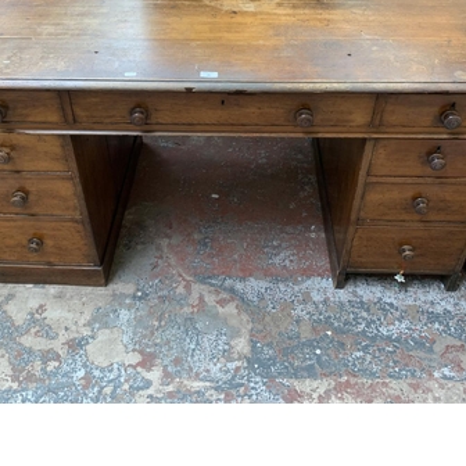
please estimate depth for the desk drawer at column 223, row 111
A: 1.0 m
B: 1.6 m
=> B
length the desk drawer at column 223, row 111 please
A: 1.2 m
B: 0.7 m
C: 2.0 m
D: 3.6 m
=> B
